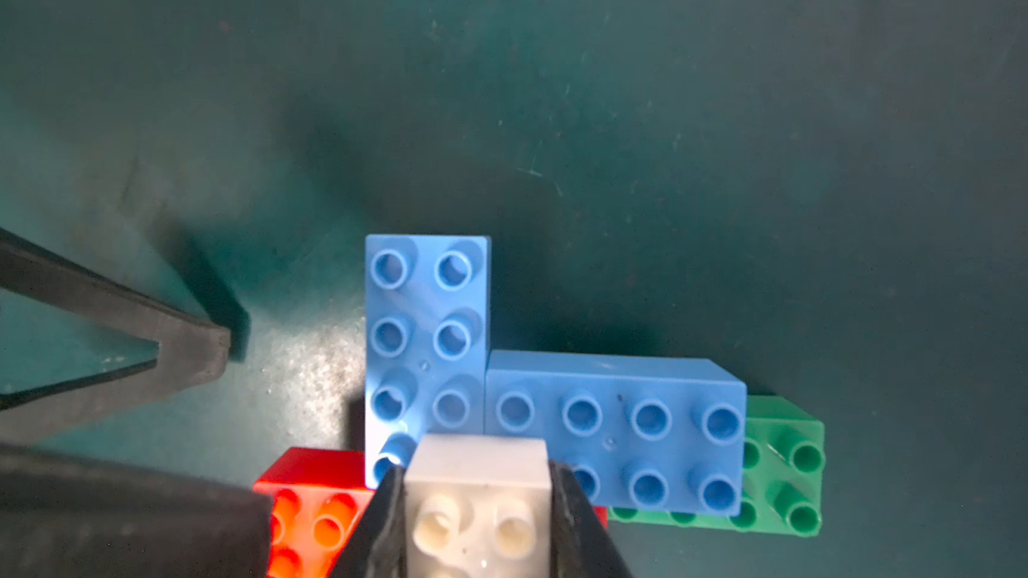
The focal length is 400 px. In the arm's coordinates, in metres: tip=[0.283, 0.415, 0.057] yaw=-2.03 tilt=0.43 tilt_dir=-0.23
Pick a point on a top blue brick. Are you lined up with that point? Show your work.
Top blue brick: pixel (428, 275)
Where the gripper would land: (480, 498)
Offset right in the image ≈ -0.014 m
Offset up in the image ≈ 0.049 m
Image right, in the arm's axes = (cos(yaw), sin(yaw)) = (cos(-2.03), sin(-2.03)) = (-0.443, -0.896)
Image up, in the arm's axes = (-sin(yaw), cos(yaw)) = (0.896, -0.443)
Move = offset right × image right + offset up × image up = -0.014 × (-0.443, -0.896) + 0.049 × (0.896, -0.443) = (0.050, -0.009) m
Target = tip + move = (0.283, 0.415) + (0.050, -0.009) = (0.333, 0.406) m
Distance to move = √(0.050² + (-0.009)²) = 0.051 m
Lined up (within 0.02 m)? 0.051 ≥ 0.02, so no
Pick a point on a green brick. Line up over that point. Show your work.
Green brick: pixel (781, 431)
Where the gripper would land: (480, 498)
Offset right in the image ≈ 0.085 m
Offset up in the image ≈ 0.007 m
Image right, in the arm's axes = (cos(yaw), sin(yaw)) = (cos(-2.03), sin(-2.03)) = (-0.443, -0.896)
Image up, in the arm's axes = (-sin(yaw), cos(yaw)) = (0.896, -0.443)
Move = offset right × image right + offset up × image up = 0.085 × (-0.443, -0.896) + 0.007 × (0.896, -0.443) = (-0.031, -0.079) m
Target = tip + move = (0.283, 0.415) + (-0.031, -0.079) = (0.252, 0.336) m
Distance to move = √((-0.031)² + (-0.079)²) = 0.085 m
Already lined up (within 0.02 m)? 0.085 ≥ 0.02, so no
